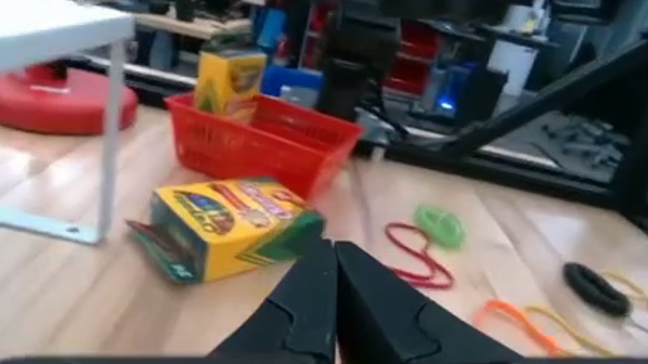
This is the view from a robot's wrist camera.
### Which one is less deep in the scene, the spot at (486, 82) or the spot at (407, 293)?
spot at (407, 293)

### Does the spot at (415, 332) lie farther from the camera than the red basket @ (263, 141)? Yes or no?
No

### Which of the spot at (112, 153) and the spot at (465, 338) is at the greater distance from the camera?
spot at (112, 153)

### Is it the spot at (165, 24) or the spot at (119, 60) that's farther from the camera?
spot at (165, 24)

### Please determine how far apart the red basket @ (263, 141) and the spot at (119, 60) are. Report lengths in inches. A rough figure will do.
6

